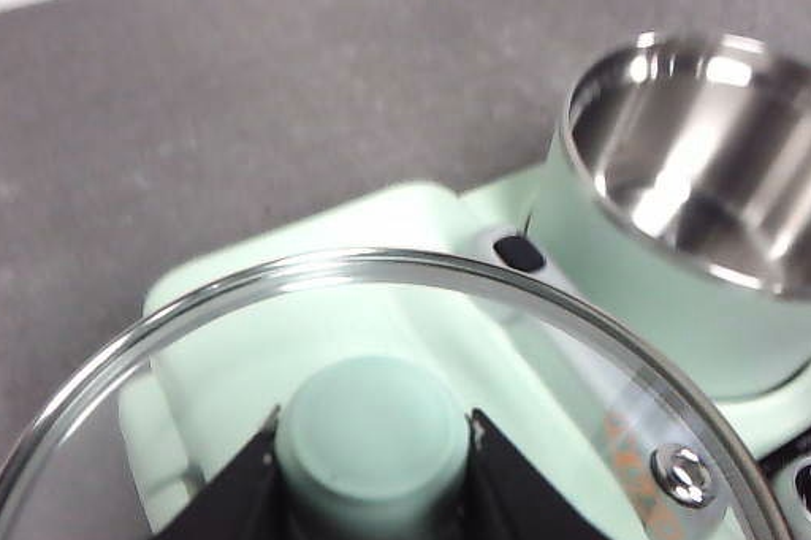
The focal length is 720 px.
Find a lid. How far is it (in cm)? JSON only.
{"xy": [382, 365], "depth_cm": 11.5}
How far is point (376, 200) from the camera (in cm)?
35.6
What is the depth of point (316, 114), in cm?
52.5
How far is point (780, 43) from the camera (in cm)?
61.3
